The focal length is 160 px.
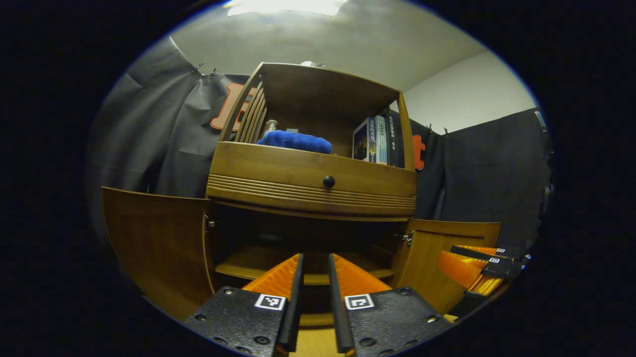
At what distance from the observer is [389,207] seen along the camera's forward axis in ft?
1.200

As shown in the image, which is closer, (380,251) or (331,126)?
(380,251)

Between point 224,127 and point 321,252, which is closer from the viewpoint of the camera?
point 224,127

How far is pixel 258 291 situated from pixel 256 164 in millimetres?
290

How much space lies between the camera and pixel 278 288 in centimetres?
7.7

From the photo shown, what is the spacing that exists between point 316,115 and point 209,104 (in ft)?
2.001

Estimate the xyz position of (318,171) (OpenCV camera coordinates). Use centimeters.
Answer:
(0.1, -2.0, 34.3)

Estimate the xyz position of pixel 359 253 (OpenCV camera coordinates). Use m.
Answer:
(0.175, 0.351, 0.584)

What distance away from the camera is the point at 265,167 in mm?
322

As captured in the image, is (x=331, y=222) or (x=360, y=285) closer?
(x=360, y=285)

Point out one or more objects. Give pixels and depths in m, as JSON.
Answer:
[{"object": "blue towel", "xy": [296, 141], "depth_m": 0.389}, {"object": "wooden shoe cabinet", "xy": [310, 183], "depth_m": 0.337}, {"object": "small bottle", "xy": [271, 125], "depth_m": 0.580}]

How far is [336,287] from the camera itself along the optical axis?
80 millimetres

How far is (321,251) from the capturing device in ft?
2.036

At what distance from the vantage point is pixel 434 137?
74.0 centimetres

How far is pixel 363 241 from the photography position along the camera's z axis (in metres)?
0.620

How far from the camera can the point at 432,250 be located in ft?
0.861

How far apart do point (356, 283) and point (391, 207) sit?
325 mm

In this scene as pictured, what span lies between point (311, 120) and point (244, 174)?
1.879 feet
